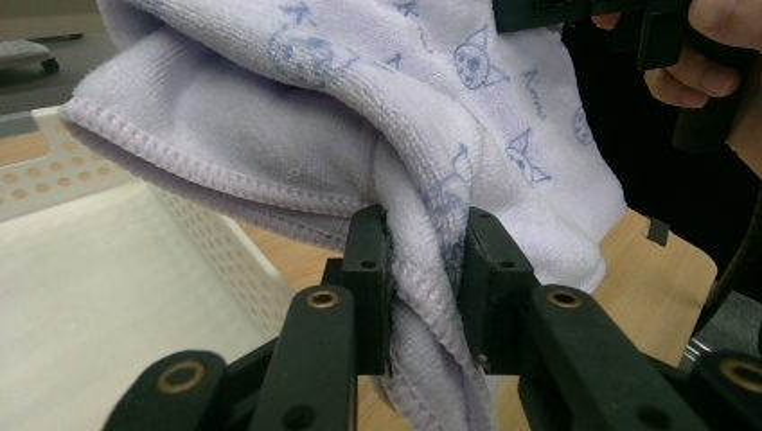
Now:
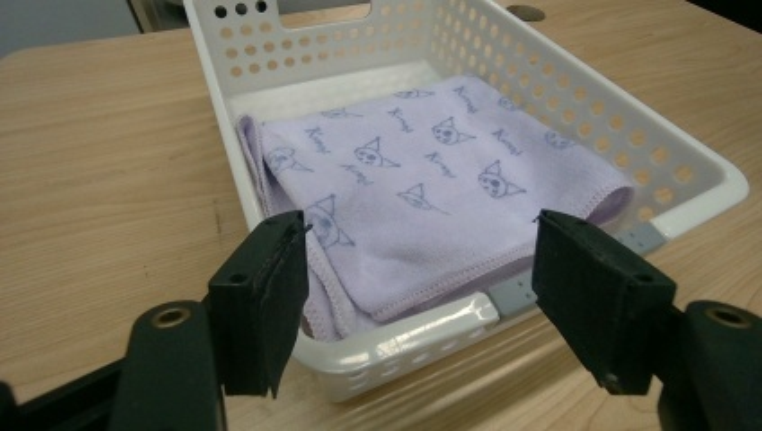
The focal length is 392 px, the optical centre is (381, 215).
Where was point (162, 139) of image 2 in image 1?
out of view
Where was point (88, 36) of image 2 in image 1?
out of view
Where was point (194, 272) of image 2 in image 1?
out of view
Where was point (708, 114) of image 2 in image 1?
hidden
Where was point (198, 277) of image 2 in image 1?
out of view
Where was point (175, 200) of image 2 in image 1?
out of view
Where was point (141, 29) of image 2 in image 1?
out of view
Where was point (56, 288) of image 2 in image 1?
out of view
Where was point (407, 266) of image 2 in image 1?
out of view
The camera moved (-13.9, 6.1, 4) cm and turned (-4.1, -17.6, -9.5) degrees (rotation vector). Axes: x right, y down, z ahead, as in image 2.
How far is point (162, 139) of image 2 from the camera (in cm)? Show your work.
Same point in image 1: out of view, so can't triangulate
Depth ~ 29.3 cm
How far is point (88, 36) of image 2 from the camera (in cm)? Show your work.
Same point in image 1: out of view, so can't triangulate
Depth ~ 109.3 cm
